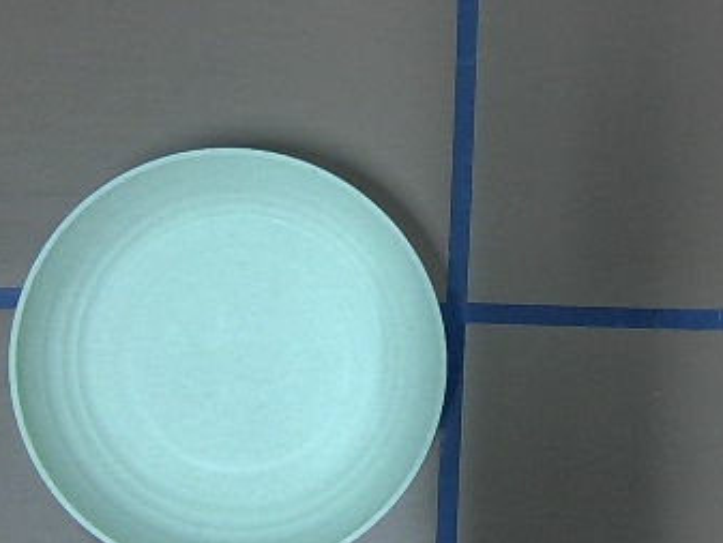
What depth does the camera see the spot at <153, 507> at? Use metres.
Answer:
Estimated at 0.499 metres.
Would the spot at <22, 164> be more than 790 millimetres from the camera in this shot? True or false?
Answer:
False.
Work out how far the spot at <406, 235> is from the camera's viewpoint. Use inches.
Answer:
The depth is 19.3 inches.
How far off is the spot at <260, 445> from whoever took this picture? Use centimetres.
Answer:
Close to 49.9 centimetres.
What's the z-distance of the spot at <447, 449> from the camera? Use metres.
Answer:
0.496 metres from the camera.
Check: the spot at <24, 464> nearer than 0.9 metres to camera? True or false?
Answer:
True.
